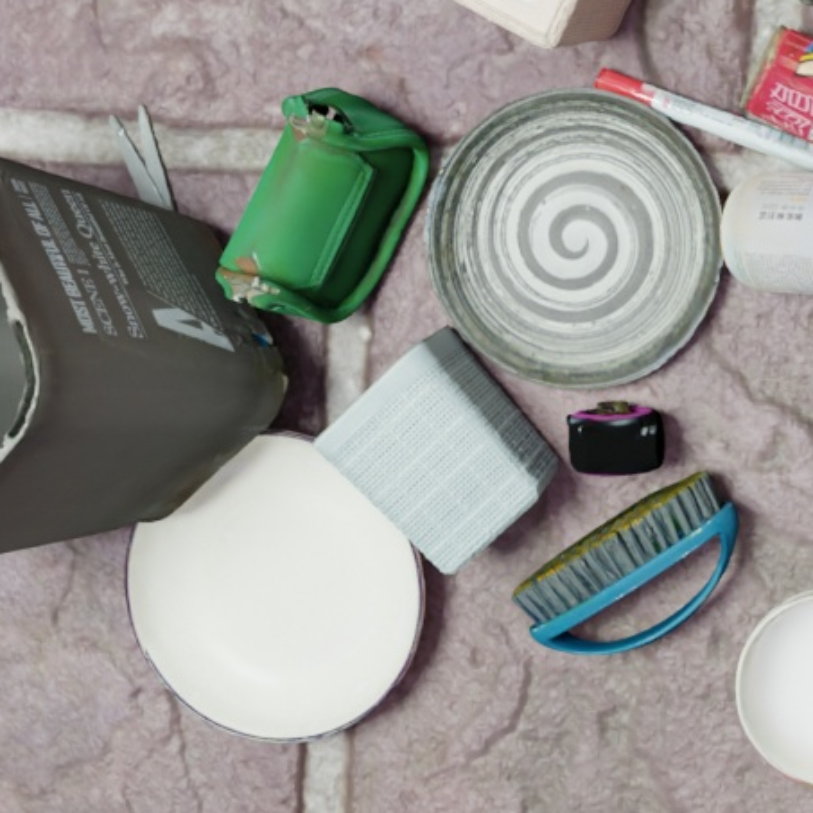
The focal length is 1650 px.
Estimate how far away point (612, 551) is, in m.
0.93
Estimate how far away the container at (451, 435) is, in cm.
96.1
